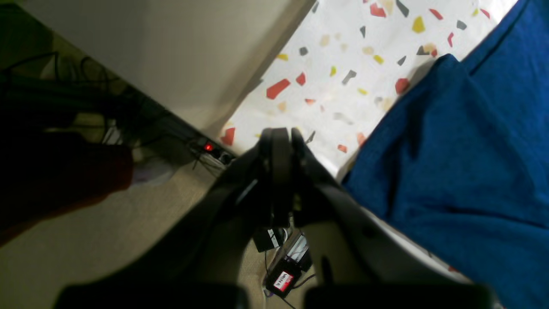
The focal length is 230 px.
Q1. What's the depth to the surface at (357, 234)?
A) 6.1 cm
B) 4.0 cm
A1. A) 6.1 cm

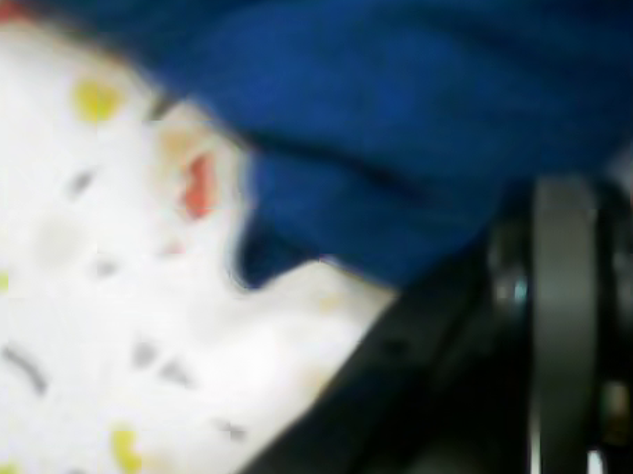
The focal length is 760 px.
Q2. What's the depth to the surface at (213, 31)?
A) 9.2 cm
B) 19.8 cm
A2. B) 19.8 cm

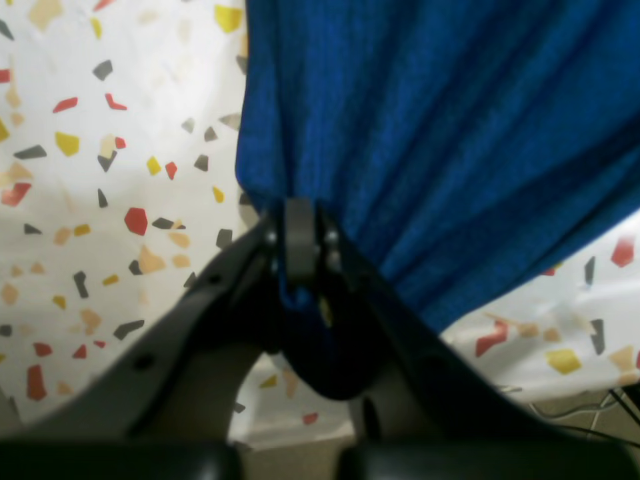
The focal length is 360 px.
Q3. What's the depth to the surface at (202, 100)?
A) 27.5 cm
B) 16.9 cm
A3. B) 16.9 cm

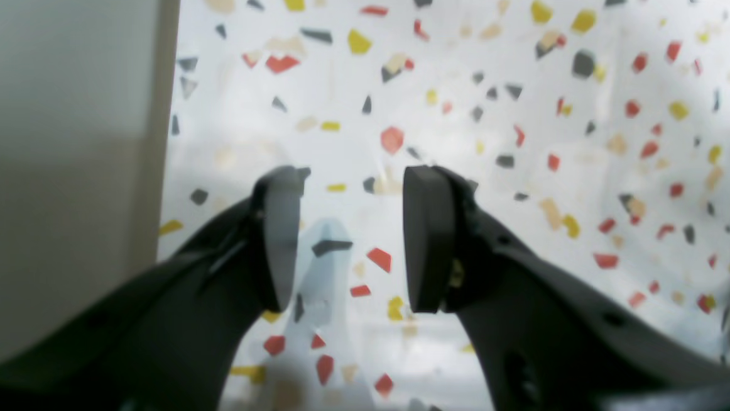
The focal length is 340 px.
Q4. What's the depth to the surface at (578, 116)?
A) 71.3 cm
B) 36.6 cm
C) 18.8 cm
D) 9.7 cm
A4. C) 18.8 cm

